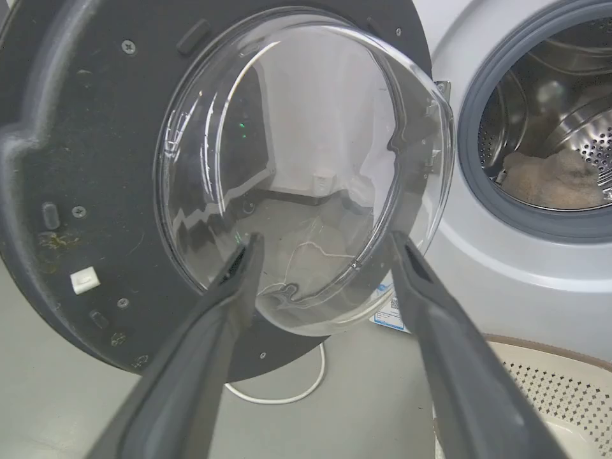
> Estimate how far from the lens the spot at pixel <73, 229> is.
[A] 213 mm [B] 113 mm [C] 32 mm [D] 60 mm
A
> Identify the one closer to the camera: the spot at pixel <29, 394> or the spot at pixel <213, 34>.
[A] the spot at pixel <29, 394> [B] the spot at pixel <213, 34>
B
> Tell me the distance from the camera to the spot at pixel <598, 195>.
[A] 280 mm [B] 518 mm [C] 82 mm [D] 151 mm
B
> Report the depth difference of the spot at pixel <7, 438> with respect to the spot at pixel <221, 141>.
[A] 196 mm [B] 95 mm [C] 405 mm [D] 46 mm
C
